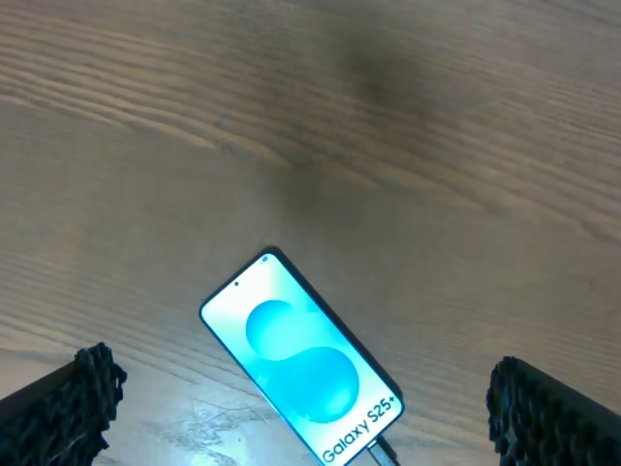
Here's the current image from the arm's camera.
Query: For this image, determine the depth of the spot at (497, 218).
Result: 340 millimetres
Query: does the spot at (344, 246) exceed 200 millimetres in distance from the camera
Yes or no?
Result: yes
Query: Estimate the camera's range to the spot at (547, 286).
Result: 333 millimetres
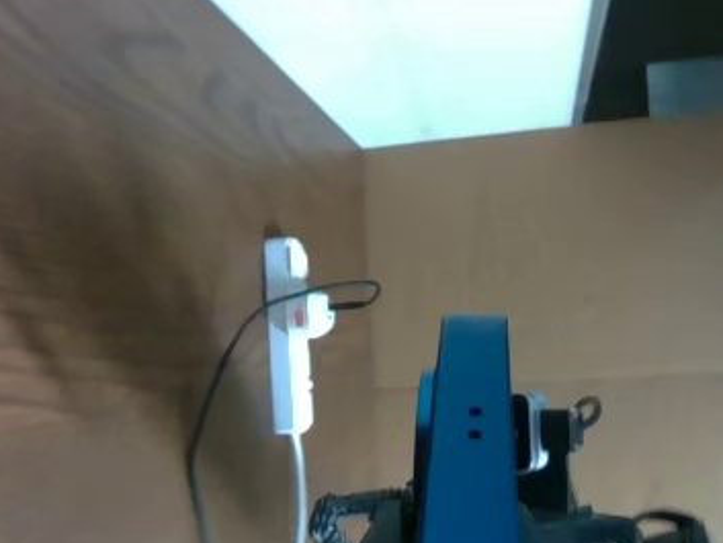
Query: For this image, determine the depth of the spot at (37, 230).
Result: 409 millimetres
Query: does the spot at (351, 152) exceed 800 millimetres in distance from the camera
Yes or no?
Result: yes
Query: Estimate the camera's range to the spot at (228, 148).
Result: 661 millimetres
